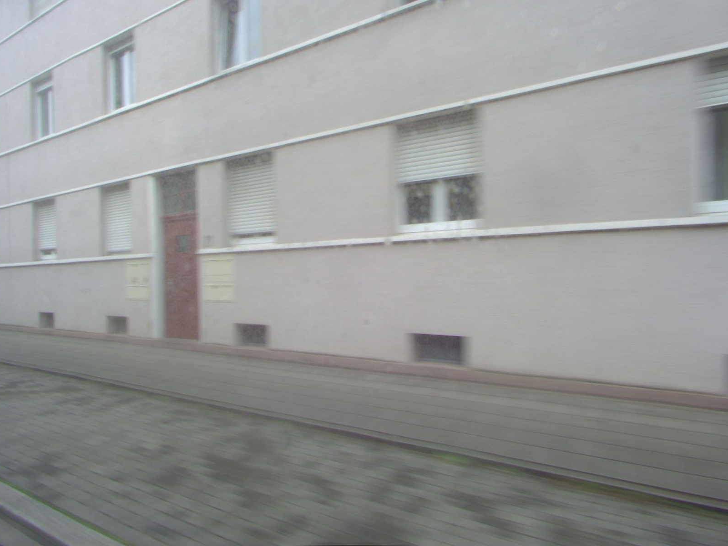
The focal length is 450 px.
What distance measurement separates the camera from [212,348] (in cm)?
799

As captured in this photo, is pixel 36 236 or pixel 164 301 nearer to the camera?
pixel 164 301

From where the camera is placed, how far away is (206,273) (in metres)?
8.14

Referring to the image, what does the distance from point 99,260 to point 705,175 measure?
10850 mm

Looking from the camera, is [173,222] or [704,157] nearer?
[704,157]

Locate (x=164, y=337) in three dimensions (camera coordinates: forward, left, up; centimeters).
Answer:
(898, 408, -126)

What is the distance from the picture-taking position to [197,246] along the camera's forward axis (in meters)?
8.52

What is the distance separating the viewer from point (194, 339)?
857cm

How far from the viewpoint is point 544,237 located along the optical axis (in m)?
5.24

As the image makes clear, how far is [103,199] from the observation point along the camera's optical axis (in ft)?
32.7

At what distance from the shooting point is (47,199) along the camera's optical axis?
37.6ft

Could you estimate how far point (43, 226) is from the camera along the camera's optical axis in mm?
11575

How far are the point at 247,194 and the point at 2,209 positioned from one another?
9.55m

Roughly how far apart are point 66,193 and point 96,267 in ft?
7.03

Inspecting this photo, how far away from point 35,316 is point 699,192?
45.8 feet

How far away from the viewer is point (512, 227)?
17.8ft

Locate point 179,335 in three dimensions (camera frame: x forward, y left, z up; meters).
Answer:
(8.82, 3.69, -1.19)

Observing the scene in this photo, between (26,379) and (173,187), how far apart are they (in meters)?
4.47

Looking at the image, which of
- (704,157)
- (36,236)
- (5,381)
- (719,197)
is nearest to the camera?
(704,157)

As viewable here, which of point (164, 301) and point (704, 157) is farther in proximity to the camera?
point (164, 301)

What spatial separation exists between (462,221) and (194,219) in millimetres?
5302

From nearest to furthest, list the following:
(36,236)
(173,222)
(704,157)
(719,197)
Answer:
1. (704,157)
2. (719,197)
3. (173,222)
4. (36,236)

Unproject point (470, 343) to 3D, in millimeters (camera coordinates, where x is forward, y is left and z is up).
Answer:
(5609, -1331, -853)
